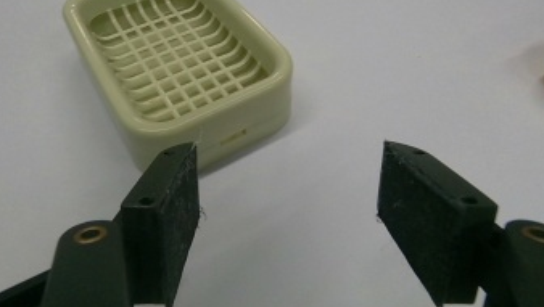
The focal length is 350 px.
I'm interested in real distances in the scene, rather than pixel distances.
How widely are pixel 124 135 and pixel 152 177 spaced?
2.98 inches

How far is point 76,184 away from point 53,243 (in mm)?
28

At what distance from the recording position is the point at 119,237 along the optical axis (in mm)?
64

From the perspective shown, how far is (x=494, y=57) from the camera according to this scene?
0.22m

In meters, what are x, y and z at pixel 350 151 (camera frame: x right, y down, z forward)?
(0.038, -0.001, 0.176)

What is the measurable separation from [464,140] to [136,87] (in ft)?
0.56

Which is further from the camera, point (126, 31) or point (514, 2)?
point (514, 2)

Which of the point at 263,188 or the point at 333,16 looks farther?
the point at 333,16

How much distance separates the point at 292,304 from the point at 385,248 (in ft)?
0.15

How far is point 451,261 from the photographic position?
7.4 centimetres

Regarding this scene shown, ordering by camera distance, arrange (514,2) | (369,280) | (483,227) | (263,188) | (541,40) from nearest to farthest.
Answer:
1. (483,227)
2. (369,280)
3. (263,188)
4. (541,40)
5. (514,2)

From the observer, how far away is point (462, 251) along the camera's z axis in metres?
0.07

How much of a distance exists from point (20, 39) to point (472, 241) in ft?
0.85

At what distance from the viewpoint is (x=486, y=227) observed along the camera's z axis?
2.82 inches

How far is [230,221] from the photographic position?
0.15 metres

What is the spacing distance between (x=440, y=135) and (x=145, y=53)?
16.4 cm

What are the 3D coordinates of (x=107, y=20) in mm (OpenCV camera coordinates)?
(-98, -79, 200)

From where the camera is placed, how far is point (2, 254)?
0.14m

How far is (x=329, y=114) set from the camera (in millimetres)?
189

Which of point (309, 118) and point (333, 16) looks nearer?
point (309, 118)

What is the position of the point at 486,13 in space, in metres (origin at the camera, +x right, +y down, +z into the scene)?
(0.150, -0.099, 0.251)

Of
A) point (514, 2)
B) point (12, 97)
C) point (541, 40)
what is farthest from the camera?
point (514, 2)

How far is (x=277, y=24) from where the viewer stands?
0.23 m
